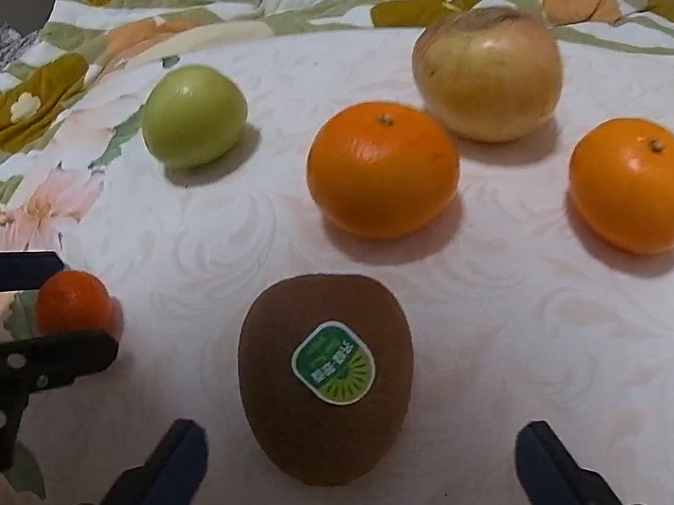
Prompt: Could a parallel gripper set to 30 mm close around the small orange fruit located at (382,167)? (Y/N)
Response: N

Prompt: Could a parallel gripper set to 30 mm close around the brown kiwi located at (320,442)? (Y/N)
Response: N

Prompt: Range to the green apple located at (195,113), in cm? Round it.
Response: 17 cm or so.

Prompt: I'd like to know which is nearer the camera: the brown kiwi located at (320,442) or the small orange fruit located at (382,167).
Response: Should be the brown kiwi.

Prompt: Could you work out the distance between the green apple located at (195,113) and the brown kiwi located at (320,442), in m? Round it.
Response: It comes to 0.16 m.

